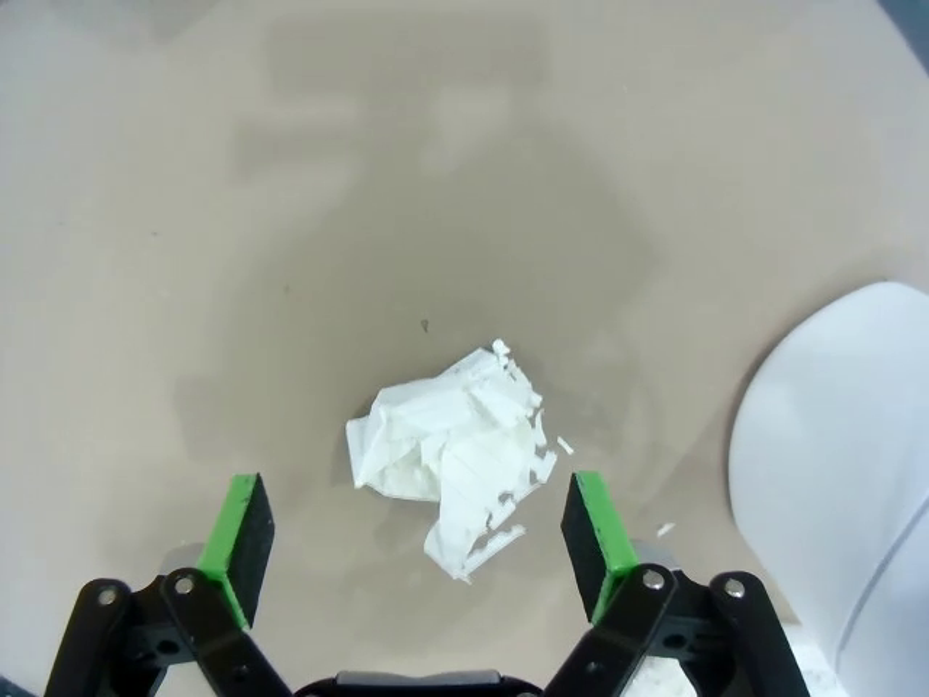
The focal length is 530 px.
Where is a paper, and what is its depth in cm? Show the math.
Position in the image: (453, 439)
Edges: (408, 499), (536, 392)
Span in pixels = √((536 − 408)² + (499 − 392)²) = 167 px
Actual span ≈ 5.5 cm
Depth = focal length × actual span / span in pixels = 530 × 5.5 / 167 = 17.5 cm
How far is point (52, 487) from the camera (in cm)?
16.8
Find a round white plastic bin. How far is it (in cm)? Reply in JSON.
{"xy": [831, 434], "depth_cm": 14.0}
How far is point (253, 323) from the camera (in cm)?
15.3
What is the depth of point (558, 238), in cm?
15.4
